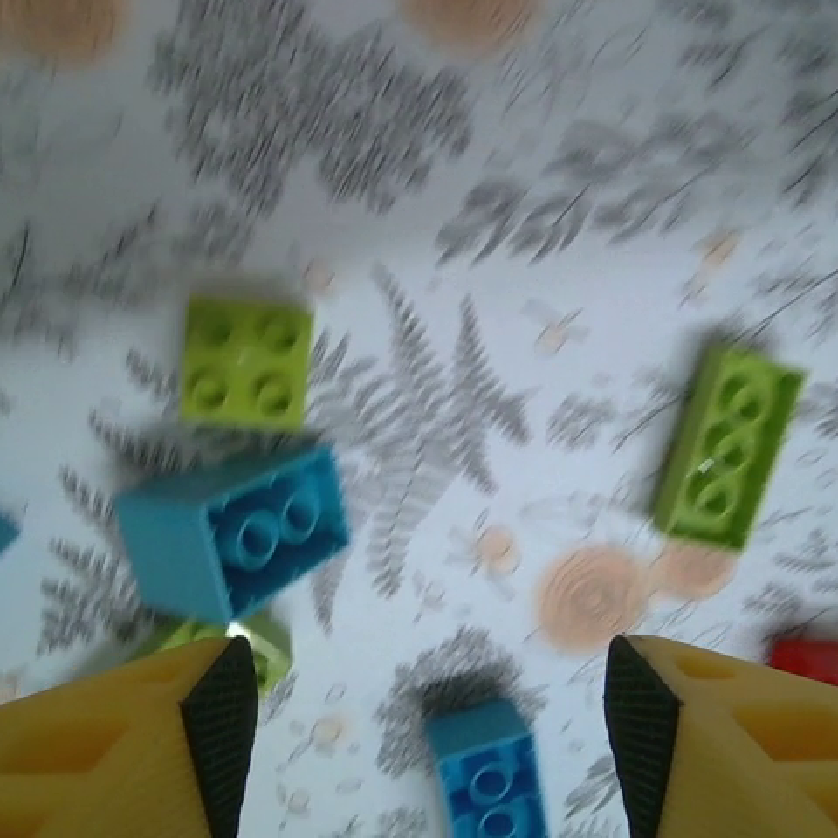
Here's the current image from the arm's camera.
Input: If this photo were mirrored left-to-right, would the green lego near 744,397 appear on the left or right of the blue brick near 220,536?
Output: left
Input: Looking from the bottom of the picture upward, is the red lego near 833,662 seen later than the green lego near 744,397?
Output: no
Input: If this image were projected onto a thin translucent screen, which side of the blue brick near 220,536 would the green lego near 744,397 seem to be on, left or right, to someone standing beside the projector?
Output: right
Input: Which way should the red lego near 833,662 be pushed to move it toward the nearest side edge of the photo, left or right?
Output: right
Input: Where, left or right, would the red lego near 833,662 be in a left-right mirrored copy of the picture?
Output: left
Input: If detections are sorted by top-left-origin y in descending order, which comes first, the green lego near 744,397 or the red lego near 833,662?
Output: the red lego
